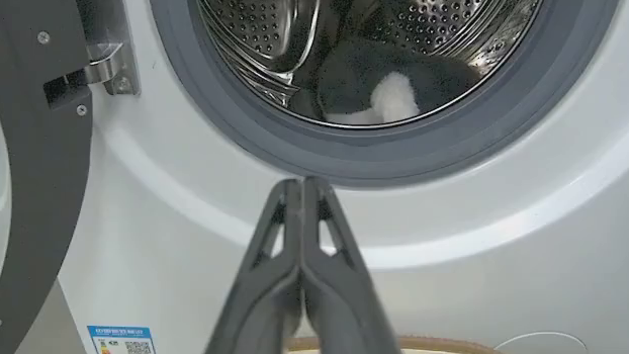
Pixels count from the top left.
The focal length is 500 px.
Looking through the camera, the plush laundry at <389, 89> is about 59.6 centimetres away.
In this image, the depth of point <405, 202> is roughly 45.4 centimetres.
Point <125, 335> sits 53.3 centimetres from the camera.
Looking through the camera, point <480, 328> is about 51.9 centimetres away.
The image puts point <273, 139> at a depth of 42.2 centimetres.
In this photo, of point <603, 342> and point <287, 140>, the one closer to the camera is point <287, 140>.
